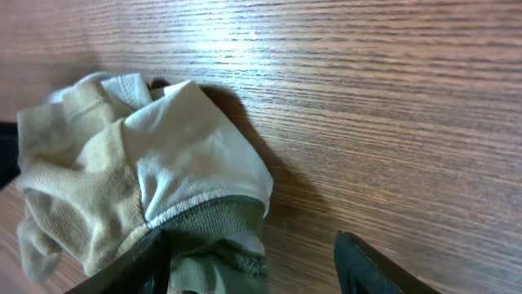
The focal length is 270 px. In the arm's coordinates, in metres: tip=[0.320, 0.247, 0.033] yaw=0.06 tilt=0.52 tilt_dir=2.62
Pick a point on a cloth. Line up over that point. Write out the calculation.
Cloth: pixel (140, 163)
Where the gripper would land: (296, 203)
Error right in the image: about -0.051 m
Error up in the image: about 0.025 m
Image right, in the arm's axes = (cos(yaw), sin(yaw)) = (cos(0.06), sin(0.06)) = (0.998, 0.060)
Image up, in the arm's axes = (-sin(yaw), cos(yaw)) = (-0.060, 0.998)
Move = error right * image right + error up * image up = -0.051 * (0.998, 0.060) + 0.025 * (-0.060, 0.998) = (-0.052, 0.022) m
Goal = tip + move = (0.320, 0.247) + (-0.052, 0.022) = (0.268, 0.269) m
Length of the move = sqrt((-0.052)^2 + 0.022^2) = 0.056 m
Lined up to begin with (within 0.02 m)? 0.056 >= 0.02, so no
